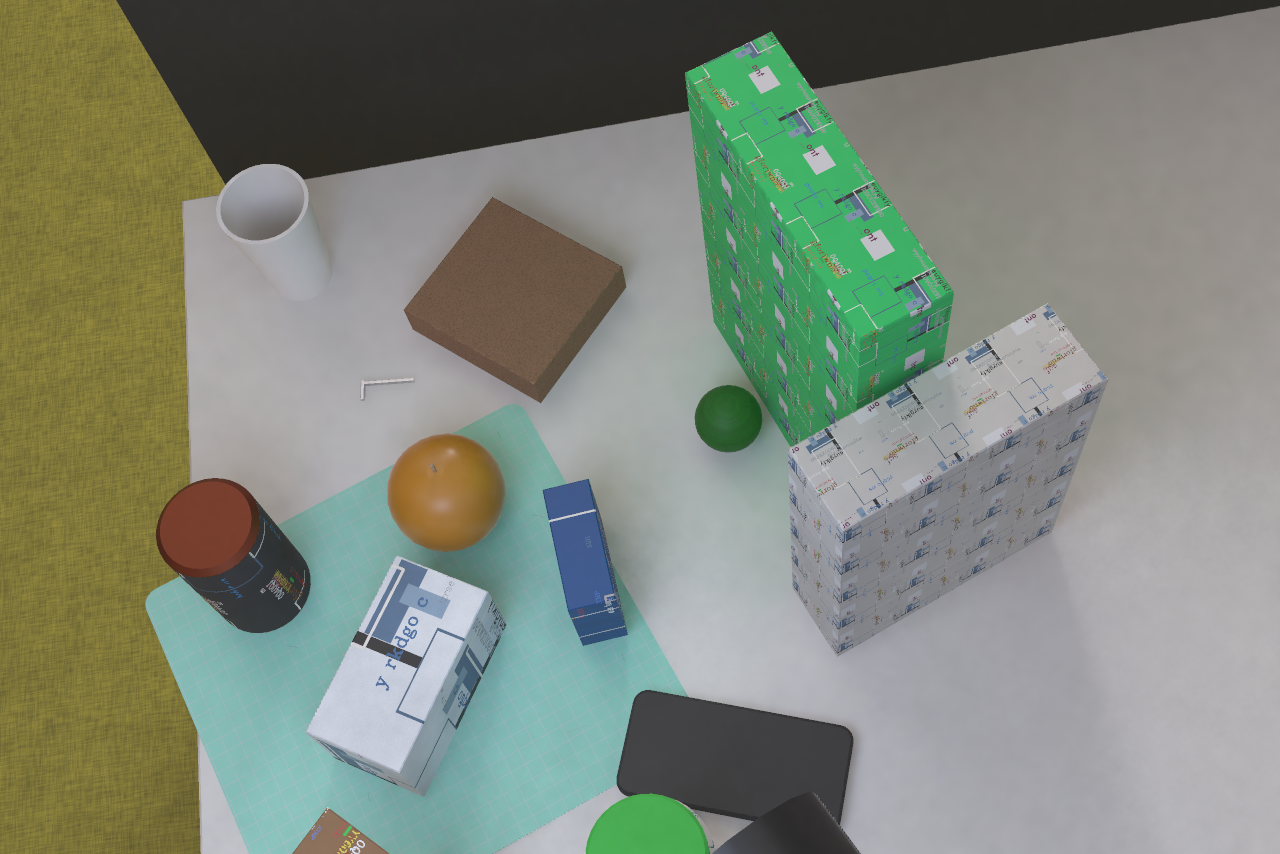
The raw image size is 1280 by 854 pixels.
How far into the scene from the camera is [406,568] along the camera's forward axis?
1.041 m

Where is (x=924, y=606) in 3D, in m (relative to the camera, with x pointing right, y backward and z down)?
(0.187, -1.072, 0.118)

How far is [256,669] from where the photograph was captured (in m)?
1.098

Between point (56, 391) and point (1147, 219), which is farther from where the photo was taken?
point (56, 391)

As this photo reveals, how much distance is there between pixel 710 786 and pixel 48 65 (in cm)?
155.7

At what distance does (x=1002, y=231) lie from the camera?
3.882 ft

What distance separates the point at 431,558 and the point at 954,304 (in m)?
0.410

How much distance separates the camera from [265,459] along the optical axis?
116.4 cm

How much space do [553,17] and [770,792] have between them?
0.644 m

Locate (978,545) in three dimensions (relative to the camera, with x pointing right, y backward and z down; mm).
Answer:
(211, -1017, 74)

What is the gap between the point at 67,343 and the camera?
196.6 cm

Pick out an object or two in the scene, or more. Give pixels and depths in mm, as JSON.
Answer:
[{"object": "hex key", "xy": [381, 383], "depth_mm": 1177}, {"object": "box", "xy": [516, 299], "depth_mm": 1162}]

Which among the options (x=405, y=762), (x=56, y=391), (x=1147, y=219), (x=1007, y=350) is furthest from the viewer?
(x=56, y=391)

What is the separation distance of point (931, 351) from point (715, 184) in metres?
0.173

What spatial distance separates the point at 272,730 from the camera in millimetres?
1079

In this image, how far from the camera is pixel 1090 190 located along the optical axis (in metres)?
1.190

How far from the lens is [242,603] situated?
41.32 inches
